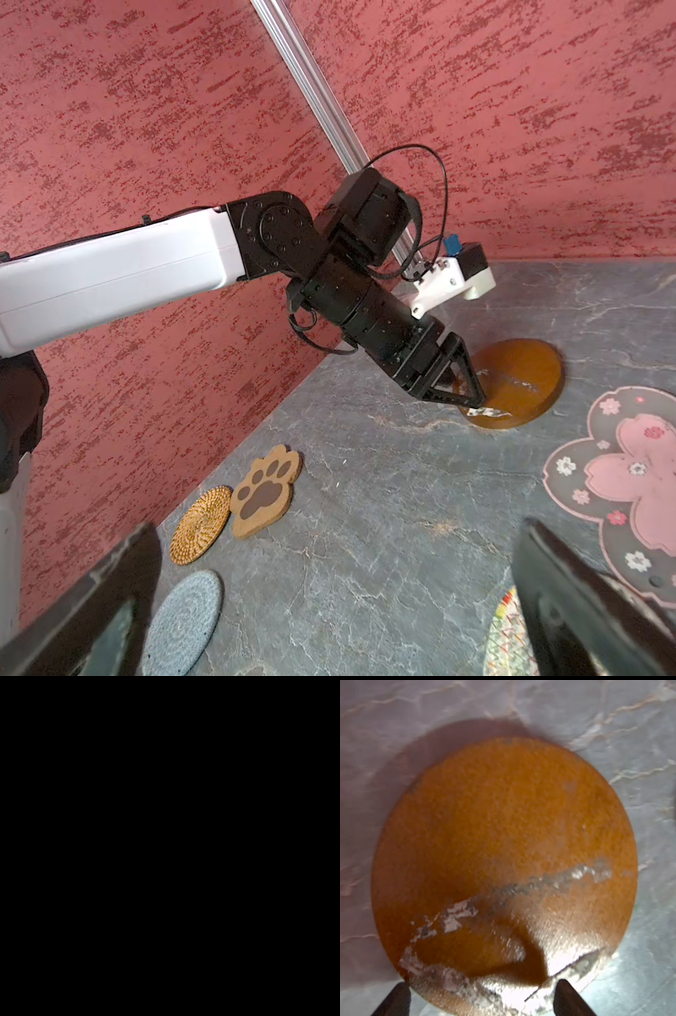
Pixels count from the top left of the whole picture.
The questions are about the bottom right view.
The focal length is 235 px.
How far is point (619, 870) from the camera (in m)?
0.099
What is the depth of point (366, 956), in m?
0.102
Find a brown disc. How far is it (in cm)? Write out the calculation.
Location: (503, 856)
Edge pixels: (386, 953), (622, 805)
Span in pixels = √((622 - 386)² + (953 - 805)²) = 279 px
True span ≈ 10.9 cm
Depth = focal length · true span / span in pixels = 235 · 10.9 / 279 = 9.2 cm
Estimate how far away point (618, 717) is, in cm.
10.1
